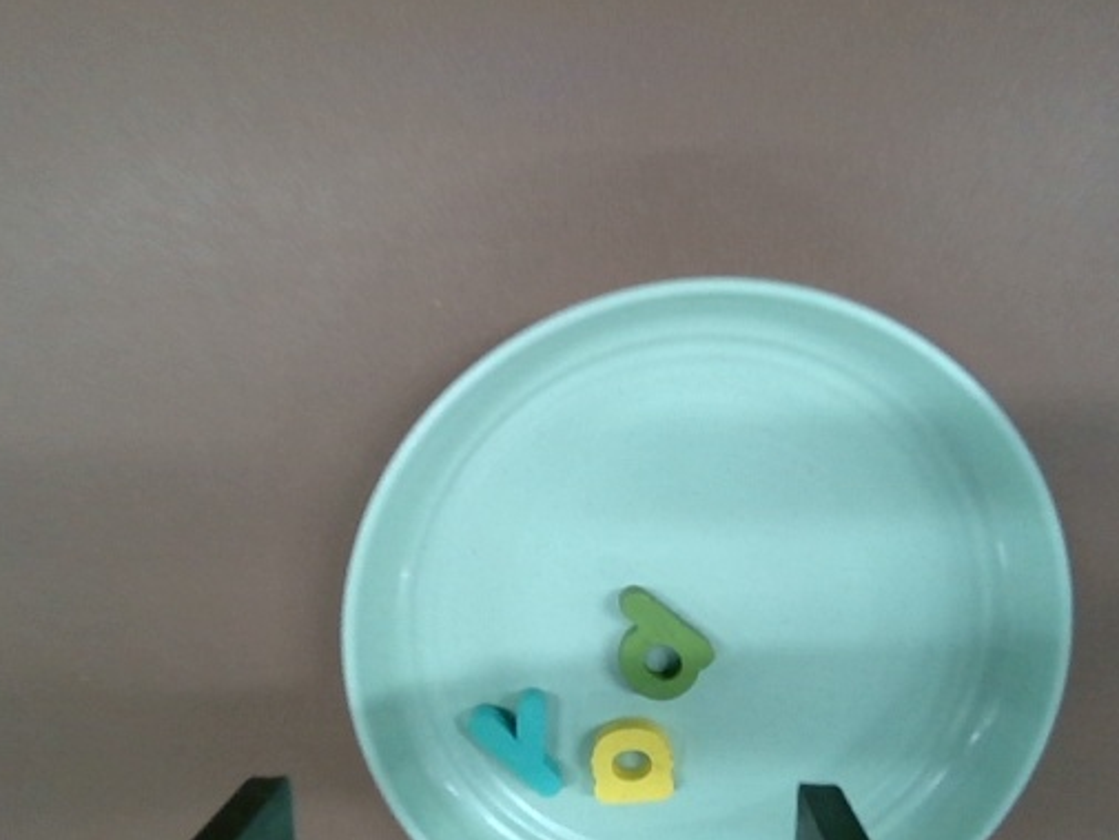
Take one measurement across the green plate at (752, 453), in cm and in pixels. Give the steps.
Real span ≈ 19.6 cm
Opposite edges: (381, 791), (1025, 450)
Span in pixels = √((1025 - 381)² + (791 - 450)²) = 729 px
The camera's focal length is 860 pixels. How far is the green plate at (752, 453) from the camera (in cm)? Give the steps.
Depth = focal length · real span / span in pixels = 860 · 19.6 / 729 = 23.1 cm
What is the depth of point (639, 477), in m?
0.245
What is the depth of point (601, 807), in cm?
26.6
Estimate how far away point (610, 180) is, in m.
0.234
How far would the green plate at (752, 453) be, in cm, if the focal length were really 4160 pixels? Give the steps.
Depth = focal length · real span / span in pixels = 4160 · 19.6 / 729 = 111.8 cm
